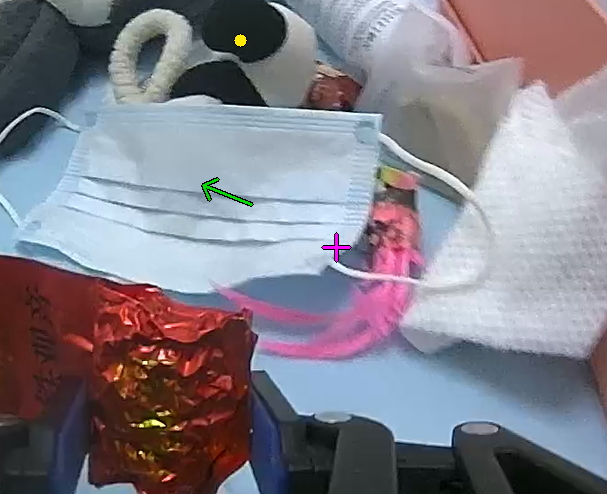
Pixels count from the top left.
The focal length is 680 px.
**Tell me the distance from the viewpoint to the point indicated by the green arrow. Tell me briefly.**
Roughly 31.5 cm.

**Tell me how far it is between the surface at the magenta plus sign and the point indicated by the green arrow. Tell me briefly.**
Just about 7.7 cm.

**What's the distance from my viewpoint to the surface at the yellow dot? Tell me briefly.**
It's 30.4 cm away.

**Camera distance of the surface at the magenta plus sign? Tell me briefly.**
The camera is 27.9 cm from the surface at the magenta plus sign.

